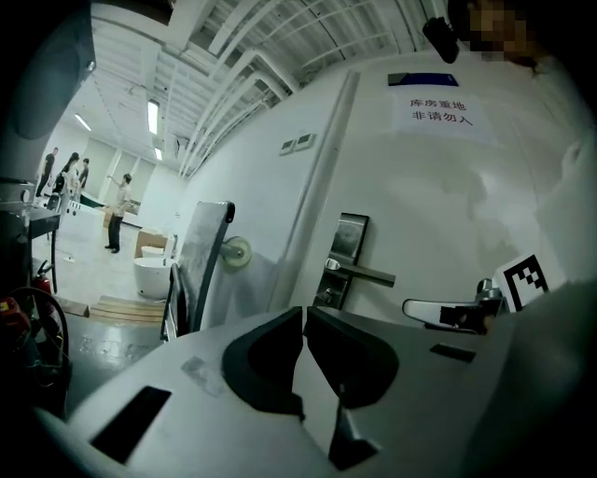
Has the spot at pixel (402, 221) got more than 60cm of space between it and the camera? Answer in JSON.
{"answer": false}
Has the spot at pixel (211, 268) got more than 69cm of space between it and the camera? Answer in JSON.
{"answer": false}
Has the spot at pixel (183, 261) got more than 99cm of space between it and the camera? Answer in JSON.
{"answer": false}
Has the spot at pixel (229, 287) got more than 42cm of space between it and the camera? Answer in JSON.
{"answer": true}
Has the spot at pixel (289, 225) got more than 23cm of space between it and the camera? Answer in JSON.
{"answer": true}
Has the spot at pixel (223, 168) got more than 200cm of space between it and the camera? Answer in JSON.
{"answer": false}
